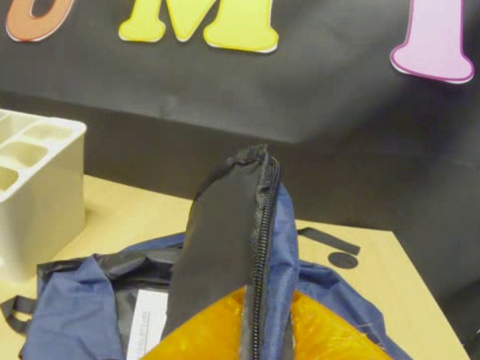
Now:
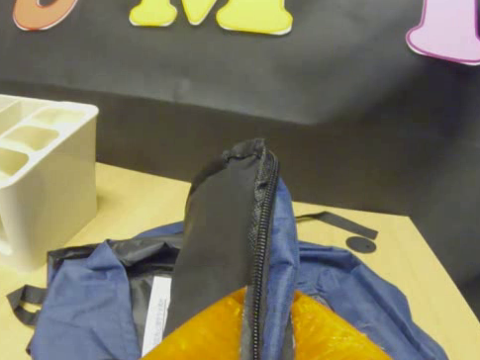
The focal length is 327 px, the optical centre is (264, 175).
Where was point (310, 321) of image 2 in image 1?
on the gripper
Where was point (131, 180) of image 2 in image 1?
[118, 194]
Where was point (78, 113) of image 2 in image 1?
[67, 130]
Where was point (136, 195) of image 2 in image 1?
[123, 209]
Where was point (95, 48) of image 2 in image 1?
[85, 62]
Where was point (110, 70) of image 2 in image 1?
[99, 85]
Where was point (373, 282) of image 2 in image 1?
[352, 299]
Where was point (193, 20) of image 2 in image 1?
[181, 36]
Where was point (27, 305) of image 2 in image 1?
[18, 314]
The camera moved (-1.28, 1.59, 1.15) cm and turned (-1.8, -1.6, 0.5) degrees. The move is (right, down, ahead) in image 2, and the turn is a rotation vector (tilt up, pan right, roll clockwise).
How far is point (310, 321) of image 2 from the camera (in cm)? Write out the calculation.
Match in image 1: it moves with the camera, so can't triangulate
Estimated depth ≈ 10.9 cm
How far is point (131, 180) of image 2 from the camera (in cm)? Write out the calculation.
Match in image 1: (118, 194)
Lens distortion: too large to triangulate
Estimated depth ≈ 65.4 cm
